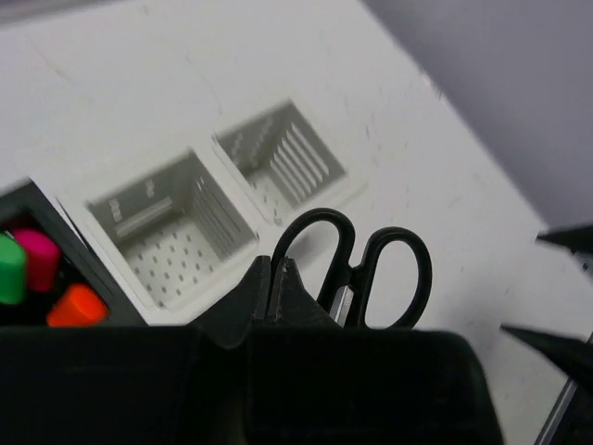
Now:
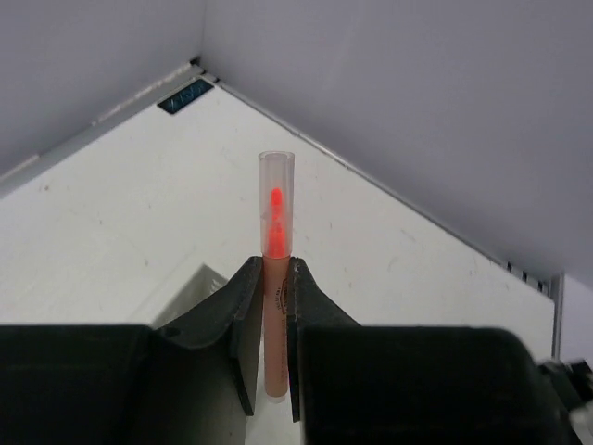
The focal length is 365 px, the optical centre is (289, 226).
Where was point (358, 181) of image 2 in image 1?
[447, 109]
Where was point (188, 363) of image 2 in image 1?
on the gripper
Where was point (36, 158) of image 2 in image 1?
out of view
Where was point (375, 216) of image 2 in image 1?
[454, 149]
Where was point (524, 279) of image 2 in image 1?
[584, 269]
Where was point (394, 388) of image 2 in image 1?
on the gripper
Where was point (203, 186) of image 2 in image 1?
[292, 58]
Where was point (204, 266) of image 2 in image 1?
[288, 99]
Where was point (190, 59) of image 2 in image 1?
out of view
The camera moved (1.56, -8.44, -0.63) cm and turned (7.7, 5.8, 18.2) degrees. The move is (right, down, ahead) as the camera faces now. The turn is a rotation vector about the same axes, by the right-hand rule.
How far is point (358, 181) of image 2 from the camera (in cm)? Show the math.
Same point in image 1: (447, 109)
Lens distortion: small
With the camera's turn undone = (447, 109) rotated by (-7.7, -5.8, -18.2) degrees = (367, 129)
Parallax in y = 129 - 181 = -52 px
Pixels from centre = 129 - 226 = -97 px
Depth = (focal length × move down - pixels from centre × move ahead) / parallax = (365 × (-8.44) - (-97) × (-0.63)) / (-52) = (-3080.6 - 61.11) / (-52) = -3141.71 / (-52) = 60.4 cm
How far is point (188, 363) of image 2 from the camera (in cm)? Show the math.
Same point in image 1: it moves with the camera, so can't triangulate
Depth by eye ≈ 4.6 cm
